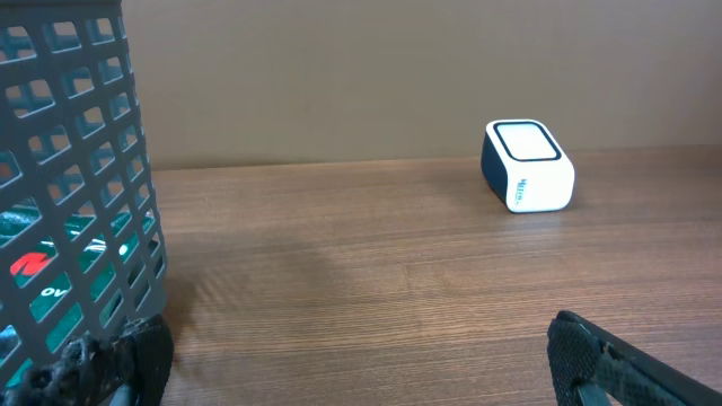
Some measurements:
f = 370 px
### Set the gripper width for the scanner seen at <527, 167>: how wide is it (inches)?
4.7

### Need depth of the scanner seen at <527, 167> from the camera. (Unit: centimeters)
45.3

